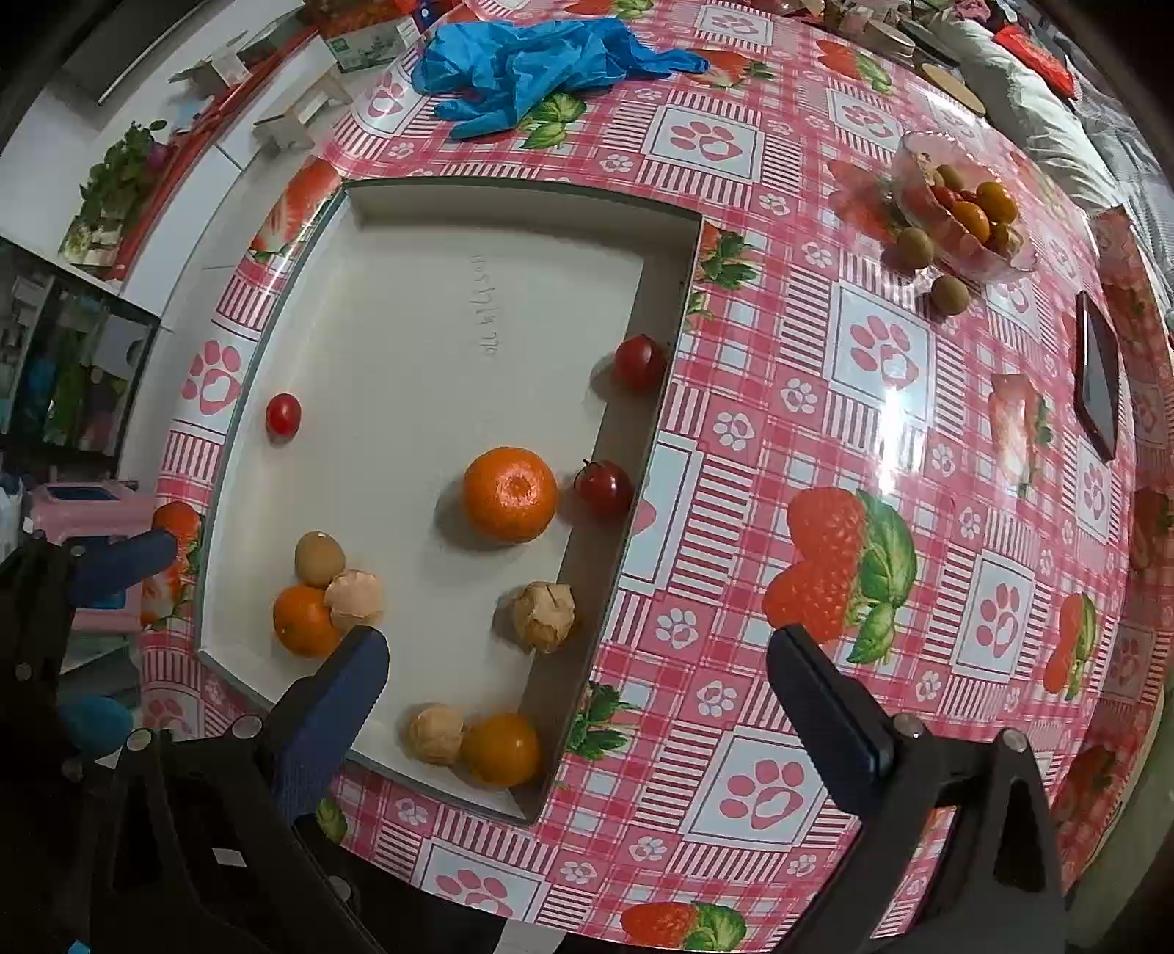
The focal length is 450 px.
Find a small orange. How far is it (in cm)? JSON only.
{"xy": [511, 492], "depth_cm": 17.6}
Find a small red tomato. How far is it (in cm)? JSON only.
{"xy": [601, 485], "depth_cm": 18.4}
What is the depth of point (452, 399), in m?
0.21
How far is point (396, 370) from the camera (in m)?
0.22
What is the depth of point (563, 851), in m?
0.19
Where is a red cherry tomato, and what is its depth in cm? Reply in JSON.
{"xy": [283, 412], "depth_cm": 20.3}
